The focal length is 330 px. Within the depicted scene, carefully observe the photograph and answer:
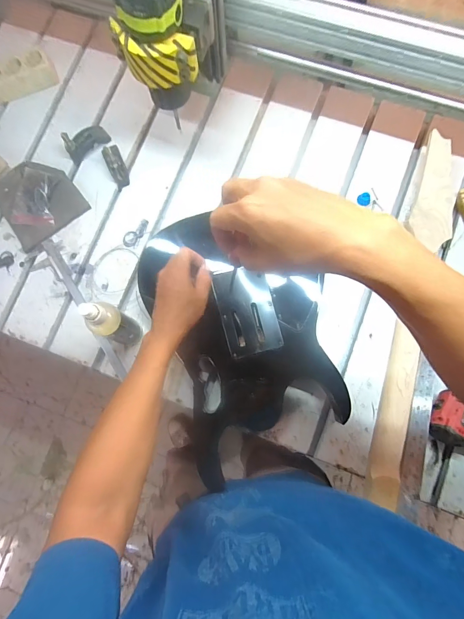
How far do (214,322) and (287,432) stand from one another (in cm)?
22.8

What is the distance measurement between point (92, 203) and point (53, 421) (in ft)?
3.54

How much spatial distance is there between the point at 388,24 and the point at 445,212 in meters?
0.29

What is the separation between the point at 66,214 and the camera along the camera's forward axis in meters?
0.67

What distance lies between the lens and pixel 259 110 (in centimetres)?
72.8

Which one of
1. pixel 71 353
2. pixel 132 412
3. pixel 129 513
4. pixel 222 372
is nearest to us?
pixel 129 513

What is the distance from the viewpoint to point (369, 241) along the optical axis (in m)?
0.26

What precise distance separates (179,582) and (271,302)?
394 millimetres

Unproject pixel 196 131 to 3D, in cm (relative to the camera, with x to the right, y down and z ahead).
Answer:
(-7.3, -34.7, 72.1)

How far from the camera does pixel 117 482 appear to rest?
1.060 feet

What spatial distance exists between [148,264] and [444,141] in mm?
540

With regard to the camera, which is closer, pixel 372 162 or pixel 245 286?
pixel 245 286

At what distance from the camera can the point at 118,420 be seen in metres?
0.36

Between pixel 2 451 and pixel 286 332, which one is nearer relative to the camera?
pixel 286 332

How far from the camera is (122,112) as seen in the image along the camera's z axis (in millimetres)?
737

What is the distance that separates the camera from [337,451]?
544mm

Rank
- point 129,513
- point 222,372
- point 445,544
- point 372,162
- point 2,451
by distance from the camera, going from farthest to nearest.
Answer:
1. point 2,451
2. point 372,162
3. point 222,372
4. point 129,513
5. point 445,544

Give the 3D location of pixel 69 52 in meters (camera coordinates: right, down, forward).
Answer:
(-0.348, -0.535, 0.781)

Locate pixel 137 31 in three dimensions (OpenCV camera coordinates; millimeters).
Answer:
(-116, -332, 452)

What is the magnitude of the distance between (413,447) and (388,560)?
0.980 ft

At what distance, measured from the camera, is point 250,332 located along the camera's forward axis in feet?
1.78

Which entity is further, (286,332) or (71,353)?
(71,353)

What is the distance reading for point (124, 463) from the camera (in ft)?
1.11
